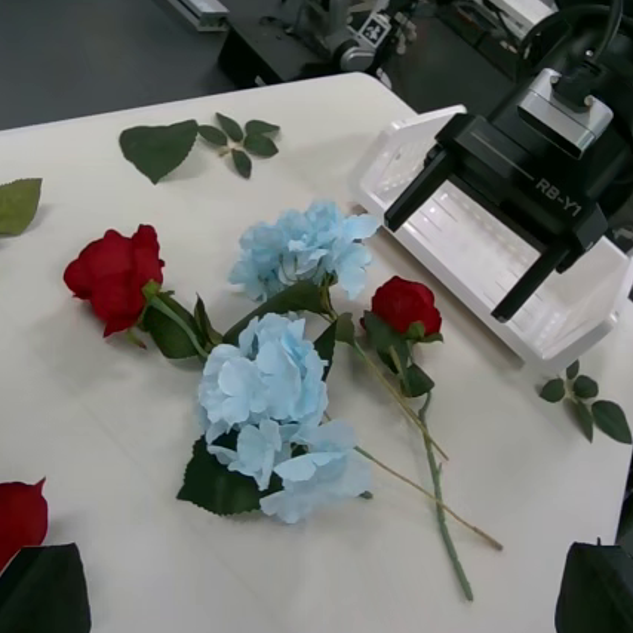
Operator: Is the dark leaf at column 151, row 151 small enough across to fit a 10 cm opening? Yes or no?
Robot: yes
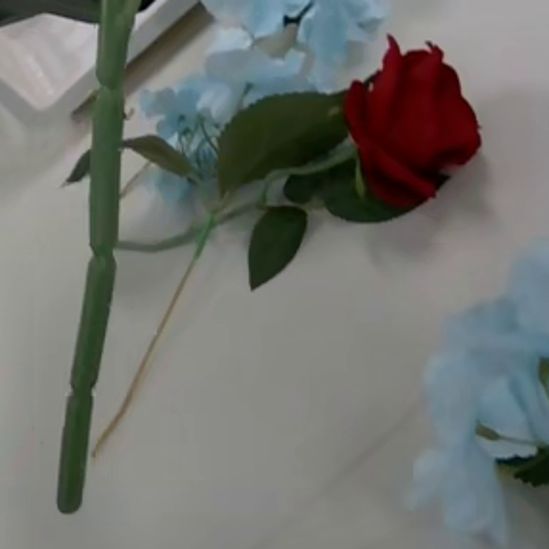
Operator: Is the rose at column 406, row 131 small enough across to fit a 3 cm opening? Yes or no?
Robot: no
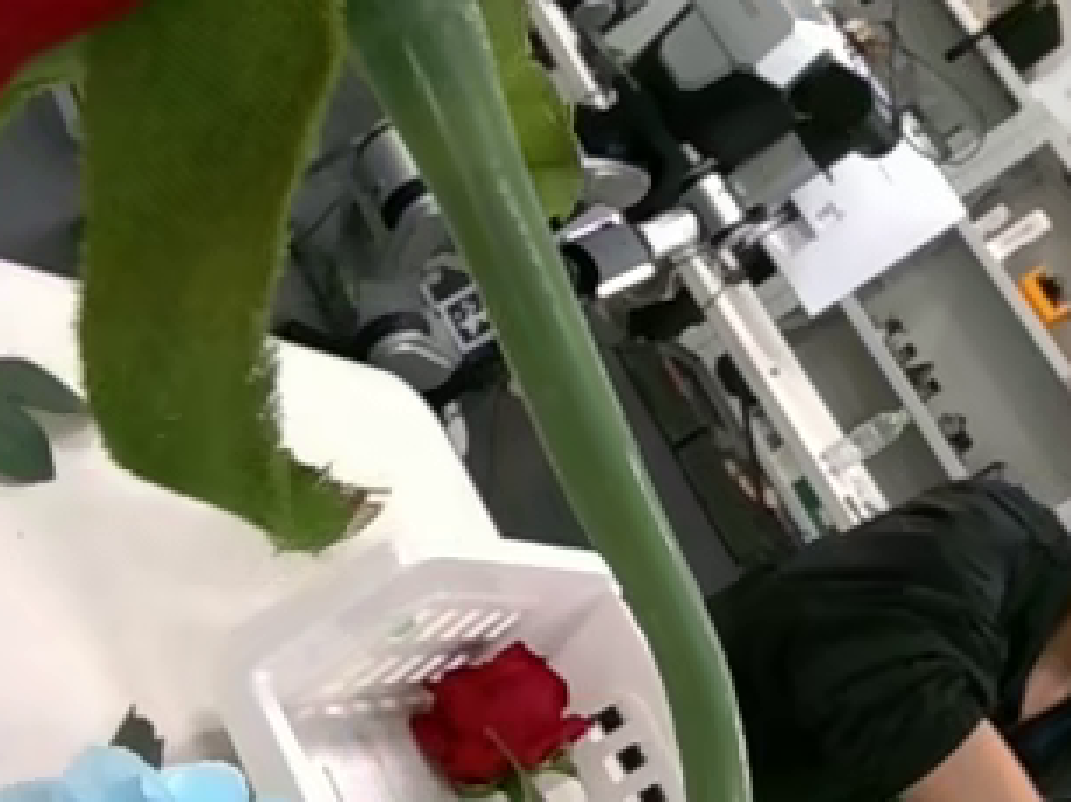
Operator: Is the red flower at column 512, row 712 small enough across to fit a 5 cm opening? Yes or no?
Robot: no
